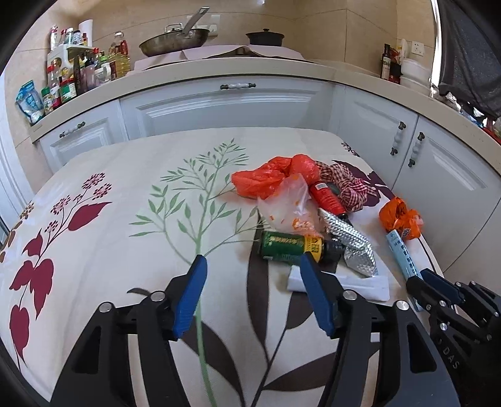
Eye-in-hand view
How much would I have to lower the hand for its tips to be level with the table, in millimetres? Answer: 27mm.
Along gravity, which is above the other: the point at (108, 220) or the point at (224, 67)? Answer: The point at (224, 67).
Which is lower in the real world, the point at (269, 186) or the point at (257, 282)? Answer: The point at (257, 282).
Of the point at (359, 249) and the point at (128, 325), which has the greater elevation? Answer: The point at (128, 325).
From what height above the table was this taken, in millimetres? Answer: 142mm.
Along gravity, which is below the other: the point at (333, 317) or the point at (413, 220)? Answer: The point at (413, 220).
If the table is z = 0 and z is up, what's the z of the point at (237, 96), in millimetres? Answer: 36mm.
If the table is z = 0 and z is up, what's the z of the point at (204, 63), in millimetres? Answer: 165mm.
